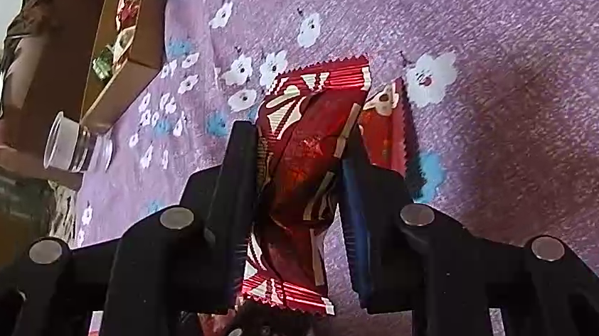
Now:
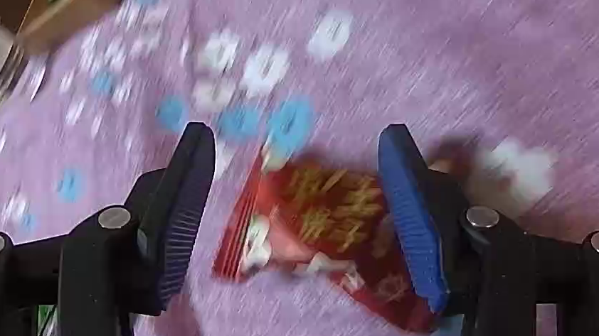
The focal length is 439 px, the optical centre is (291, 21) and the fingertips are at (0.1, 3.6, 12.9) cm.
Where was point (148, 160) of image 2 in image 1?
[206, 164]
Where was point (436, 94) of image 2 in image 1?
[377, 42]
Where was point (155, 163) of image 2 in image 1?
[212, 163]
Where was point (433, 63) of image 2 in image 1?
[371, 22]
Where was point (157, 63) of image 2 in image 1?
[200, 94]
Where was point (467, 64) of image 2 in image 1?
[391, 15]
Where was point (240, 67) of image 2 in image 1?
[257, 73]
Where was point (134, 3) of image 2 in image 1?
[172, 59]
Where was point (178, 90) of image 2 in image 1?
[218, 107]
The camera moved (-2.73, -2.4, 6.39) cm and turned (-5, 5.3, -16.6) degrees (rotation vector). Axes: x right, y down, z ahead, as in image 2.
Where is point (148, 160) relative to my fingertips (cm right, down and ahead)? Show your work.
In image 1: (206, 164)
Lens distortion: noticeable, but triangulation still works here
Without the rotation = (206, 164) rotated by (5, -5.3, 16.6) degrees = (133, 90)
Disparity in y = 90 - 160 = -70 px
Pixels from centre = 90 - 21 = 69 px
Depth = (focal length * move down - pixels from centre * move ahead) / disparity = (439 * (-2.4) - 69 * 6.39) / (-70) = (-1053.6 - 440.91) / (-70) = -1494.51 / (-70) = 21.4 cm
Right of the camera ~ -7.5 cm
Down from the camera ~ 7.3 cm
Offset = (right, down, depth) - fingertips = (-7.5, 7.3, 21.4) - (0.1, 3.6, 12.9) = (-7.6, 3.7, 8.5) cm
If I closed now, would that point be between the fingertips? no
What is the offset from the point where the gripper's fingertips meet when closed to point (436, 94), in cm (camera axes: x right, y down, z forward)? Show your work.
In image 1: (377, 42)
Lens distortion: small
Without the rotation = (377, 42) rotated by (5, -5.3, 16.6) degrees = (332, 22)
Disparity in x = 332 - 436 = -104 px
Pixels from centre = 332 - 291 = 41 px
Depth = (focal length * move right - pixels from centre * move ahead) / disparity = (439 * (-2.73) - 41 * 6.39) / (-104) = (-1198.47 - 261.99) / (-104) = -1460.46 / (-104) = 14.0 cm
Right of the camera ~ 4.9 cm
Down from the camera ~ 2.5 cm
Offset = (right, down, depth) - fingertips = (4.9, 2.5, 14.0) - (0.1, 3.6, 12.9) = (4.8, -1.1, 1.1) cm
If I closed now, would that point be between the fingertips? maybe
